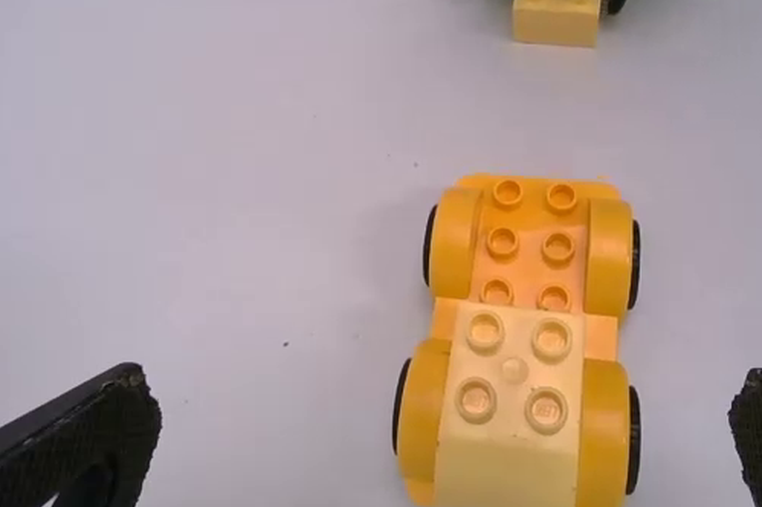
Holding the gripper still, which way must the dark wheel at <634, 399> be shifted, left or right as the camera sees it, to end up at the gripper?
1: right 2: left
2: left
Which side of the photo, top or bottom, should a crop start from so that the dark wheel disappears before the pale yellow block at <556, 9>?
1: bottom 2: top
1: bottom
